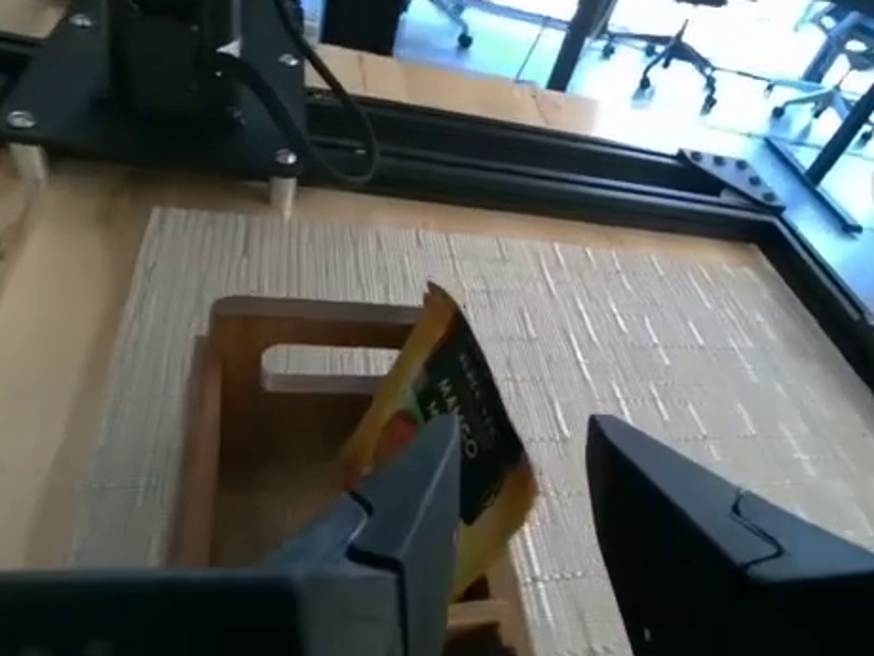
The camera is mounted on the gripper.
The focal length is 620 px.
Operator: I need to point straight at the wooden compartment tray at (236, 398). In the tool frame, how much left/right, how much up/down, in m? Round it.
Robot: Left 0.08 m and down 0.03 m
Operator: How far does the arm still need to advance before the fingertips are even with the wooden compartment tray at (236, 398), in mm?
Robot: Approx. 70 mm
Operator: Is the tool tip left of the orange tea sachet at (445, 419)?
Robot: No
